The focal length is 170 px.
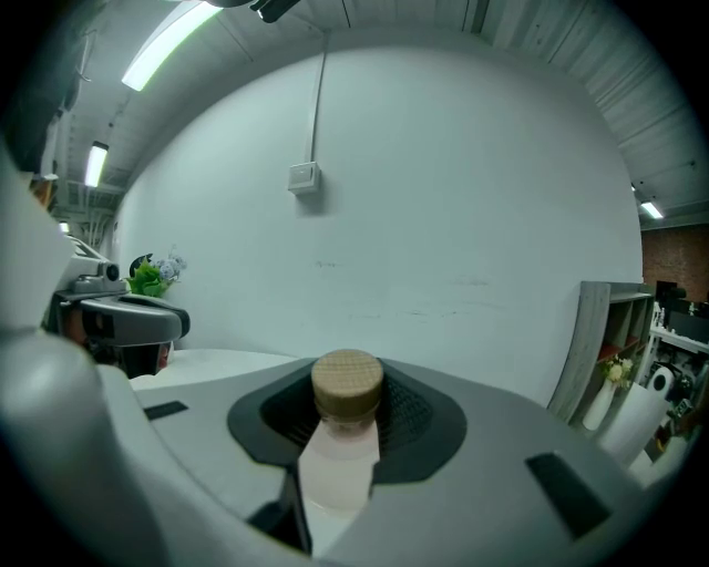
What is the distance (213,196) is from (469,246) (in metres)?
0.998

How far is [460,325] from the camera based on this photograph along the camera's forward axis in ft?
1.399

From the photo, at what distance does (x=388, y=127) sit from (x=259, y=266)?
2.075 feet

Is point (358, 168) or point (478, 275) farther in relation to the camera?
point (358, 168)

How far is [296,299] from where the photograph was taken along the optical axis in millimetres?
513

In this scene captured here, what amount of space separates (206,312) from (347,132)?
0.924 m

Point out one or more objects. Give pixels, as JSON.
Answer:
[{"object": "small pale bottle", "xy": [341, 449]}, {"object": "tan cork-like cap", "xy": [349, 382]}]

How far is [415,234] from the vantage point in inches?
17.22

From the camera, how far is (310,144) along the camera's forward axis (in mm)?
466

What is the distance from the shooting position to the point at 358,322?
481mm

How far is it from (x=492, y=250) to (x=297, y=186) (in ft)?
1.968

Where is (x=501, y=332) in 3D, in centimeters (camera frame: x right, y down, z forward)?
(44.7, 16.3, 40.2)

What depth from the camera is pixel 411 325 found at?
0.453 m

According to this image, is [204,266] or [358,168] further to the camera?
[204,266]

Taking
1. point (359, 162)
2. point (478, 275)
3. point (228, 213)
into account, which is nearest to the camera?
point (478, 275)

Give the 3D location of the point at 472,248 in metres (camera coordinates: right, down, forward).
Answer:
(0.331, -0.087, 0.409)

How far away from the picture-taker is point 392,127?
42.4 cm

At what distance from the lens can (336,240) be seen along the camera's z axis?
18.86 inches
